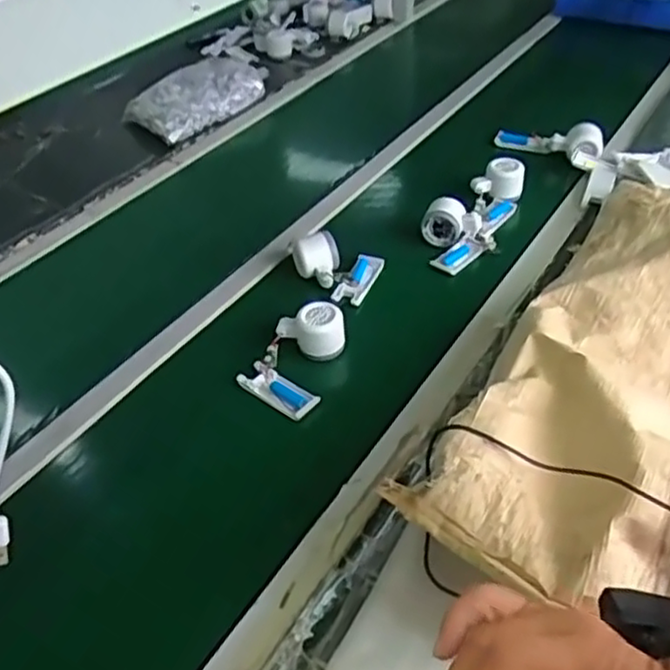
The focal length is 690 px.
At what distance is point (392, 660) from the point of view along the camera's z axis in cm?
57.4

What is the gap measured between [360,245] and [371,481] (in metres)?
0.40

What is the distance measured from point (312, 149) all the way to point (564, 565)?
159.8 centimetres

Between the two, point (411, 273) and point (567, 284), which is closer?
point (567, 284)

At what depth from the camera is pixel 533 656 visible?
289 mm

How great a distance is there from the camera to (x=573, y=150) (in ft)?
3.75

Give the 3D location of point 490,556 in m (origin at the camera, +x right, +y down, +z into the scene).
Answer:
(0.121, 0.173, 0.539)

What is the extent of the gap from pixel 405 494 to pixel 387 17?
4.611 feet

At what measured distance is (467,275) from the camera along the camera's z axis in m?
1.02

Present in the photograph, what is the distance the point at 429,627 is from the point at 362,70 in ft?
4.67

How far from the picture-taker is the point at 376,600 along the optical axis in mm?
622

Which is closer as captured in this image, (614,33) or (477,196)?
(477,196)

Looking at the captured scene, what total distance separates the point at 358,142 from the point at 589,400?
1453 mm

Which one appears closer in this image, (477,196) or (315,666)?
(315,666)

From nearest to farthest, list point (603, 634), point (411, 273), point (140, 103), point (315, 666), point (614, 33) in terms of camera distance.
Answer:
1. point (603, 634)
2. point (315, 666)
3. point (411, 273)
4. point (140, 103)
5. point (614, 33)

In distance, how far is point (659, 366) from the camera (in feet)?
2.37

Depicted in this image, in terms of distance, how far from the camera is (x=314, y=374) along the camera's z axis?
84.2 centimetres

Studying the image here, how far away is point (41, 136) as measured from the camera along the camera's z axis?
1373 mm

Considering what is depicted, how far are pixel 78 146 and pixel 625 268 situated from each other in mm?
1097

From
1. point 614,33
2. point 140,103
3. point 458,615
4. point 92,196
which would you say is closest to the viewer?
point 458,615

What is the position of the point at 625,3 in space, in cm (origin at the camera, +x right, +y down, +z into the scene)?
(66.4, -75.9, 158.0)

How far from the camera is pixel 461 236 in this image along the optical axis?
3.296 feet

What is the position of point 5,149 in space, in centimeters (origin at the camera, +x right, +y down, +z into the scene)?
(-64.5, -36.4, 135.2)
